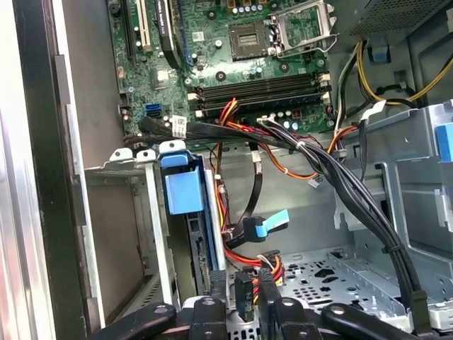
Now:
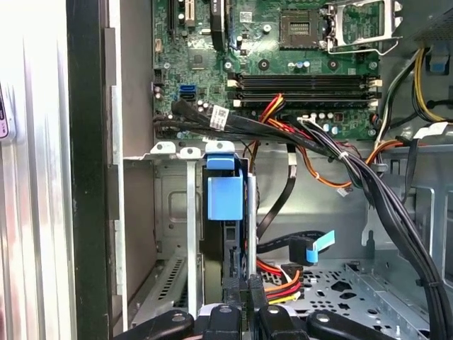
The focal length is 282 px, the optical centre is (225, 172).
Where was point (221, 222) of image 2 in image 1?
[183, 216]
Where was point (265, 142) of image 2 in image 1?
[233, 147]
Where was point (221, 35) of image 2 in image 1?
[172, 53]
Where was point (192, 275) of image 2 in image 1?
[164, 270]
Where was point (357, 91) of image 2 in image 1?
[309, 88]
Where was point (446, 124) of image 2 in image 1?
[385, 102]
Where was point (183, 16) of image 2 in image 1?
[140, 43]
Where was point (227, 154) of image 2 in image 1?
[180, 152]
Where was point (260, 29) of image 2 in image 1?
[213, 45]
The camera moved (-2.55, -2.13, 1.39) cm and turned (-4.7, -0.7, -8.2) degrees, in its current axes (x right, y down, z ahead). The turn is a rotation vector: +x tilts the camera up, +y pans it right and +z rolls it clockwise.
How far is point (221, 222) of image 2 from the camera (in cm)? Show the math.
In image 1: (183, 216)
Lens distortion: small
Without the rotation = (183, 216) rotated by (4.7, 0.7, 8.2) degrees = (183, 186)
Parallax in x = 183 - 221 = -38 px
Pixels from centre = 183 - 225 = -42 px
Depth = (focal length * move right - pixels from centre * move ahead) / parallax = (282 * (-2.55) - (-42) * 1.39) / (-38) = (-719.1 - (-58.38)) / (-38) = -660.72 / (-38) = 17.4 cm
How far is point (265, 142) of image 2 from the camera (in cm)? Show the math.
In image 1: (233, 147)
Lens distortion: small
Without the rotation = (233, 147) rotated by (4.7, 0.7, 8.2) degrees = (242, 125)
Parallax in x = 242 - 265 = -23 px
Pixels from centre = 242 - 225 = 17 px
Depth = (focal length * move right - pixels from centre * move ahead) / parallax = (282 * (-2.55) - 17 * 1.39) / (-23) = (-719.1 - 23.63) / (-23) = -742.73 / (-23) = 32.3 cm
